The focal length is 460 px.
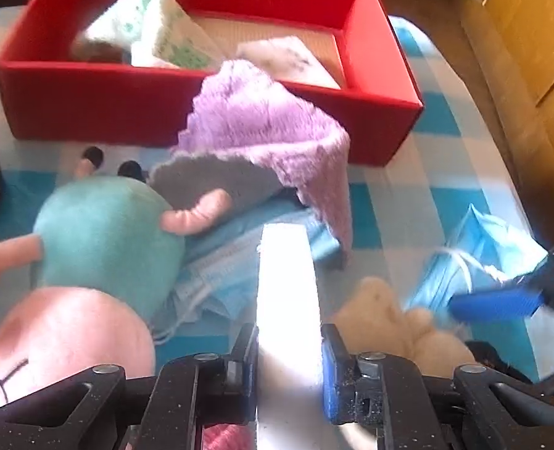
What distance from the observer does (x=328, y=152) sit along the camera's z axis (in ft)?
0.733

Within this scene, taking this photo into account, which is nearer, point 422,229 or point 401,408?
point 401,408

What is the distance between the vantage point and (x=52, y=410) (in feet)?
0.245

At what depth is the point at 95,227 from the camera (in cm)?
19.2

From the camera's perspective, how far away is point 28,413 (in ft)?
0.232

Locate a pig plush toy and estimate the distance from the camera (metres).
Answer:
(90, 295), 0.177 metres

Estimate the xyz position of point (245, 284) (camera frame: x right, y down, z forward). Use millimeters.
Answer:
(-17, 32, 244)

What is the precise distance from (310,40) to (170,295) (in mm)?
294

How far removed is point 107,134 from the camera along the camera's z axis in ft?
0.975

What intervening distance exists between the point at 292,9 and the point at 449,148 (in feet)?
0.657

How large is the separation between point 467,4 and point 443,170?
96.3cm

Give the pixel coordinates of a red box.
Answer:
(150,105)

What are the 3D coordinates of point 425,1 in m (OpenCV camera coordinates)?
(0.410, -0.624, 1.133)

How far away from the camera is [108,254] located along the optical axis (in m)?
0.191

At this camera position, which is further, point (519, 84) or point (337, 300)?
point (519, 84)

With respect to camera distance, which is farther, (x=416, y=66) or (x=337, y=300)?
(x=416, y=66)

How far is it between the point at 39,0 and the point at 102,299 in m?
0.247

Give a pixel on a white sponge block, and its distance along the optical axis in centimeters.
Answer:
(288, 307), 13.6 centimeters

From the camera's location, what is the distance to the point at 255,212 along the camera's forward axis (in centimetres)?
25.0

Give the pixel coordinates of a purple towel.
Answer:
(269, 134)

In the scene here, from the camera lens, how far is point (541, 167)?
0.723m
